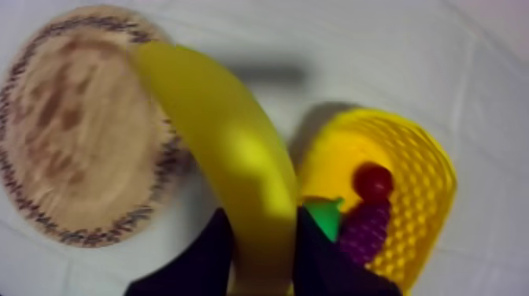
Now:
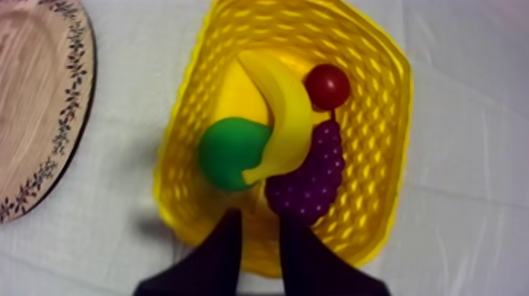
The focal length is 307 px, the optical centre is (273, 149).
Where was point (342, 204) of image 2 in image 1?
[377, 265]
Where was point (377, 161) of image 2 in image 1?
[410, 244]
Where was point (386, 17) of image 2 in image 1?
[448, 100]
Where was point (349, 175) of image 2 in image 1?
[388, 245]
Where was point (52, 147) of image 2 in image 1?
[149, 194]
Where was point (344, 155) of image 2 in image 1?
[388, 226]
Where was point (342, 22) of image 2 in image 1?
[416, 138]
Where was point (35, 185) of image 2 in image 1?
[130, 222]
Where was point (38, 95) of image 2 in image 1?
[132, 141]
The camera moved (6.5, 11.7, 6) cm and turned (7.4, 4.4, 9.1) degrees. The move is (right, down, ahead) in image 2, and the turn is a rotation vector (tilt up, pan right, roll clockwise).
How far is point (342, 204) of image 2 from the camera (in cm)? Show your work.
In image 1: (377, 265)
Lens distortion: too large to triangulate
Depth ≈ 27.9 cm
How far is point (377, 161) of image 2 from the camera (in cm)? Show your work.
In image 1: (410, 244)
Lens distortion: too large to triangulate
Depth ≈ 25.8 cm
